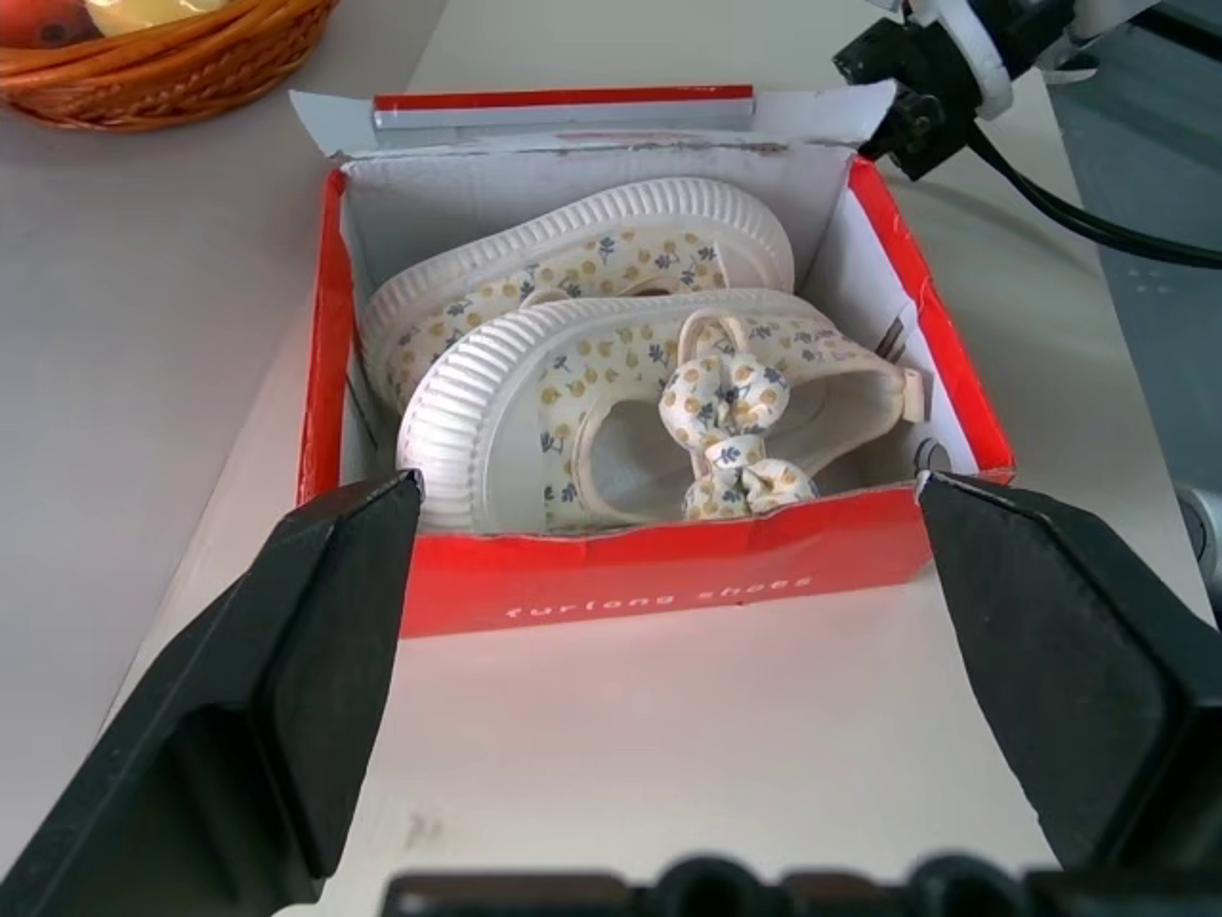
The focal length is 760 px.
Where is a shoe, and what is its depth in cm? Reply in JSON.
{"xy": [531, 430], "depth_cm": 21.1}
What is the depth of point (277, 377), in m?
0.301
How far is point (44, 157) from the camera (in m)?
0.355
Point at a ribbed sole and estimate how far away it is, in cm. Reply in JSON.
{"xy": [440, 277], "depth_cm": 24.6}
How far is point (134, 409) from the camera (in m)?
0.287
